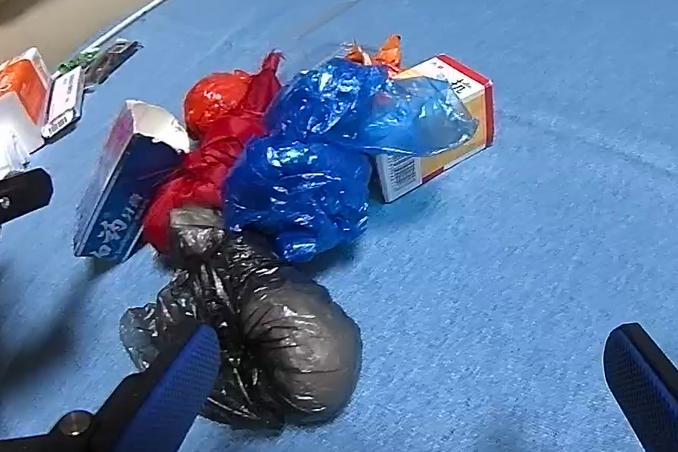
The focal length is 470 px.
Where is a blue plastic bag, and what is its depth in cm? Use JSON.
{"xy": [297, 185], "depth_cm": 19.9}
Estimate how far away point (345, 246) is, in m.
0.243
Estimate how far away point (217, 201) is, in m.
0.220
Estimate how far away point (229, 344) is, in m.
0.172
